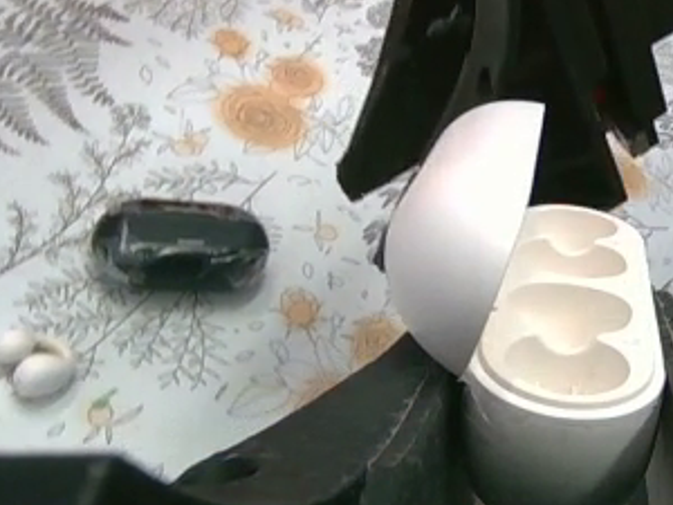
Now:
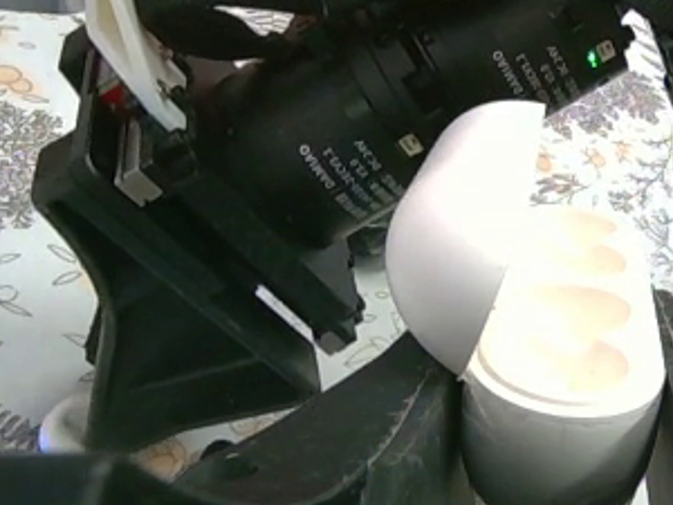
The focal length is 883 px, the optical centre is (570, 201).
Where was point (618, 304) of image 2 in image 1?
moved
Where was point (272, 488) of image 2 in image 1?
on the gripper
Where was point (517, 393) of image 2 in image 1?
moved
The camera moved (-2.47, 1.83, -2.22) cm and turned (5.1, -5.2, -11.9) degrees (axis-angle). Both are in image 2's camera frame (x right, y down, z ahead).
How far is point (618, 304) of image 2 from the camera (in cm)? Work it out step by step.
In image 1: it moved, so can't triangulate
Depth by eye: about 11.5 cm
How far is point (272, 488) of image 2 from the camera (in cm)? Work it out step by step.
In image 1: it moves with the camera, so can't triangulate
Depth by eye: about 6.8 cm
